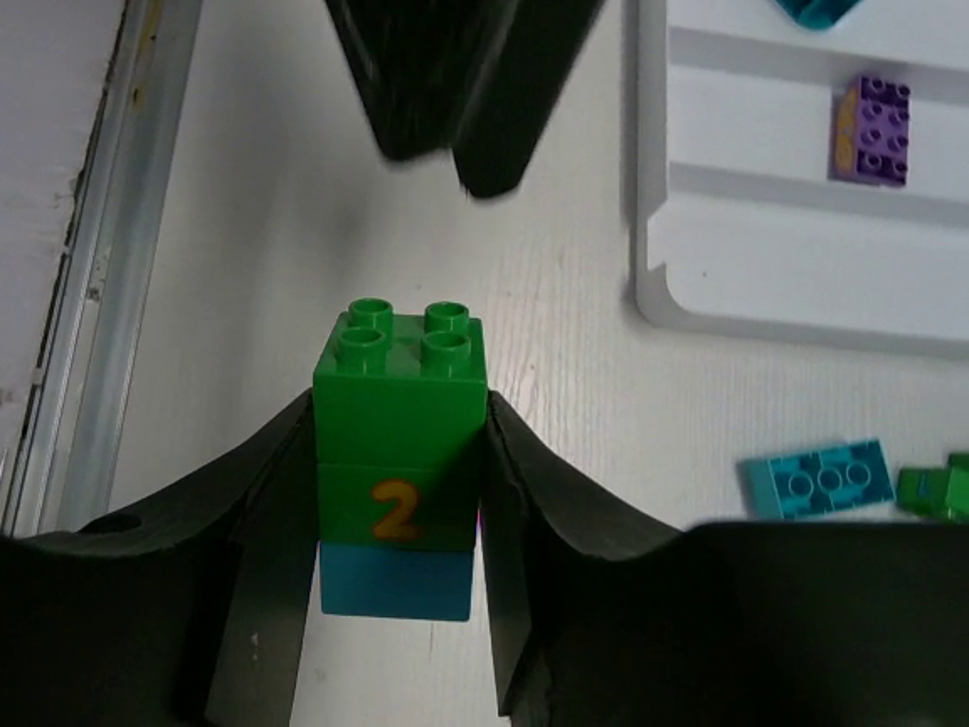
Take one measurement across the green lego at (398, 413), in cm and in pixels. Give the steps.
Real size ≈ 4.7 cm
Edges: (393, 544), (403, 316)
Size in the image = √((403 - 393)² + (544 - 316)²) = 228 px
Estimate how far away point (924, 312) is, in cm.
37.0
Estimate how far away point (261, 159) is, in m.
0.35
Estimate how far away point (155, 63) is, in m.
0.35
